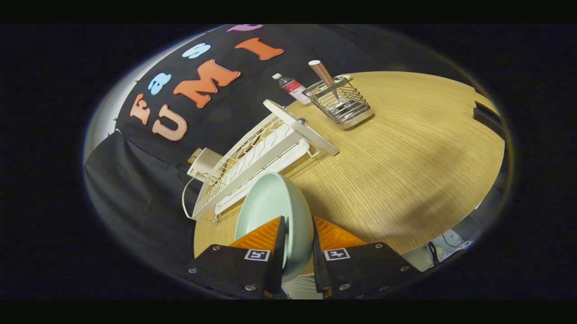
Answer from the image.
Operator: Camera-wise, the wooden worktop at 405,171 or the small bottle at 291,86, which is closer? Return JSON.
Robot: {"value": "wooden worktop"}
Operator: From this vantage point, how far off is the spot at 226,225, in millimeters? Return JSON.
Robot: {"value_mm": 350}
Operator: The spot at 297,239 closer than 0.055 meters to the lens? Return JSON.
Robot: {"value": false}
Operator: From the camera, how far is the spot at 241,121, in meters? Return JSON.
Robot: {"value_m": 0.746}
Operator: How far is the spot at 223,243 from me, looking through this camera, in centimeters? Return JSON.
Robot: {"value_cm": 31.2}
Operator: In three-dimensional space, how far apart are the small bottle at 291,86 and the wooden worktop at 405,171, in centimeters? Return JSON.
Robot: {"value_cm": 44.4}
